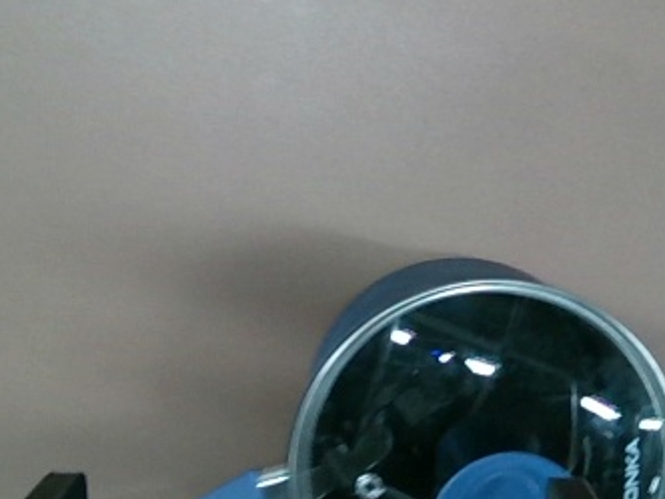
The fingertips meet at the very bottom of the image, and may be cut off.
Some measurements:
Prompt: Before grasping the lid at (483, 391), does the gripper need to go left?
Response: no

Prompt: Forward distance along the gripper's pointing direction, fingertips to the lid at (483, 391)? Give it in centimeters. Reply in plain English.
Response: The axial distance from the jaws to the lid at (483, 391) is 17 cm.

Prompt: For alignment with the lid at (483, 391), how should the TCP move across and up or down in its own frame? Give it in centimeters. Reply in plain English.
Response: In the gripper's frame, pointing the fingers straight at the lid at (483, 391) calls for a shift of 6 cm right and 4 cm down.

